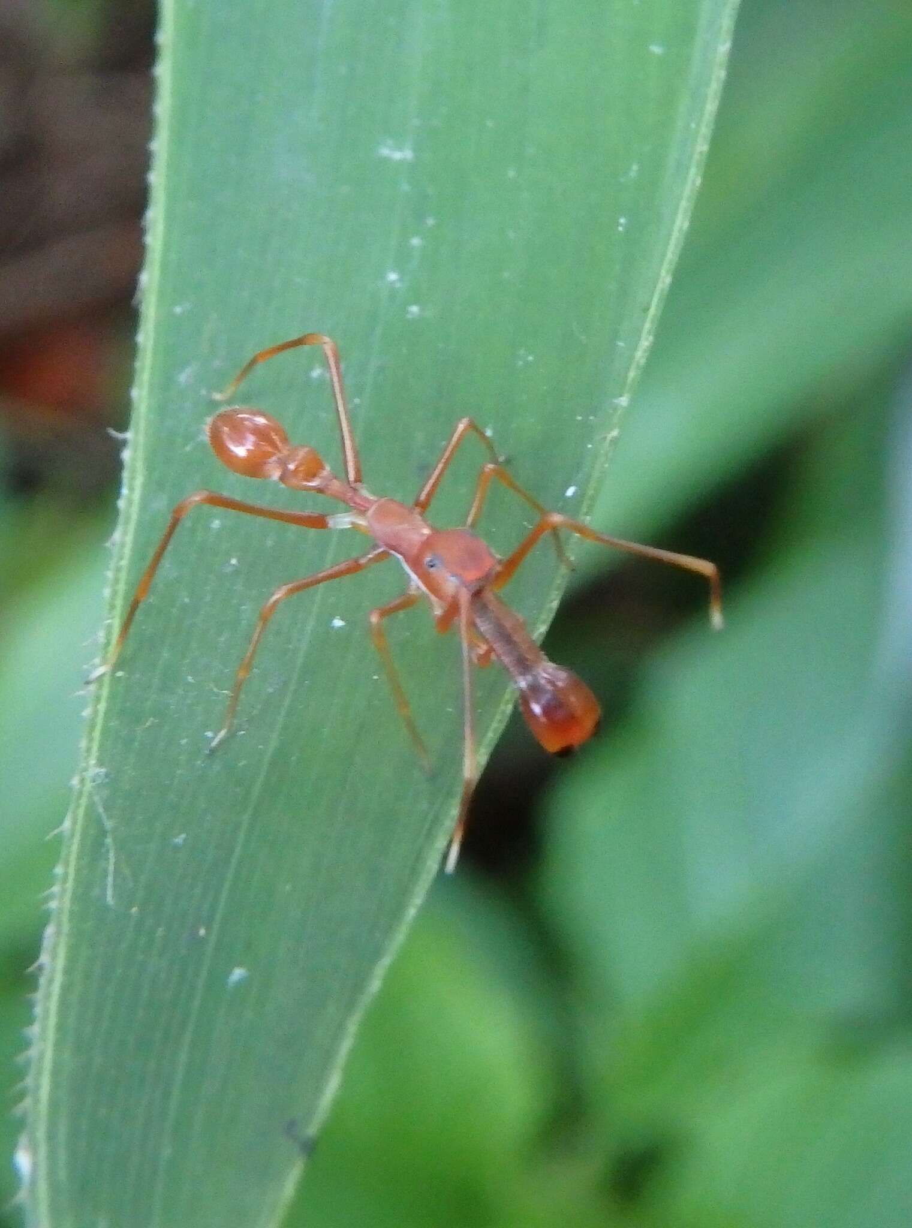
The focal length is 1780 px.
Does the gap between the lens and the orange-red spider at 423,559 exceed 0.9 inches? Yes or no?
yes

Depth estimate for the spot at pixel 903,278, please. Give it in inches. Round it. Just the number.
2

From this vantage point, how far off is the spot at pixel 804,221, in inches? Round it. Just the number.
2

Need depth of the spot at pixel 855,801 from the camera. Give it in inches. Round it. Just the number.
2

